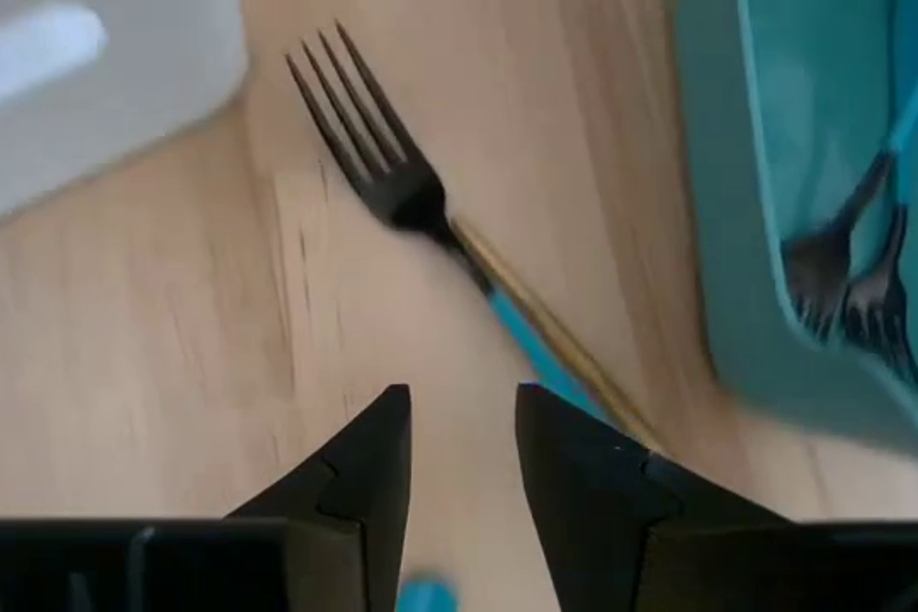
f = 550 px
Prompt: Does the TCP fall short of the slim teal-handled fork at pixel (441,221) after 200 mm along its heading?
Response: no

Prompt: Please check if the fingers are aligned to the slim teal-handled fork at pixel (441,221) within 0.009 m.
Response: no

